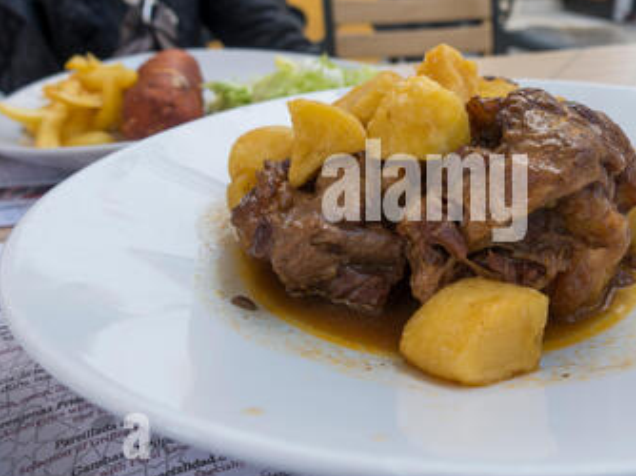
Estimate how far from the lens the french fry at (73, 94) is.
44.3 centimetres
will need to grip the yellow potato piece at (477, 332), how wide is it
4.4 centimetres
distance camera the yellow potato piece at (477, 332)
25.2 centimetres
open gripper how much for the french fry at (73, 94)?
1.4 centimetres
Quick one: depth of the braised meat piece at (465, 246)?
27.3 centimetres
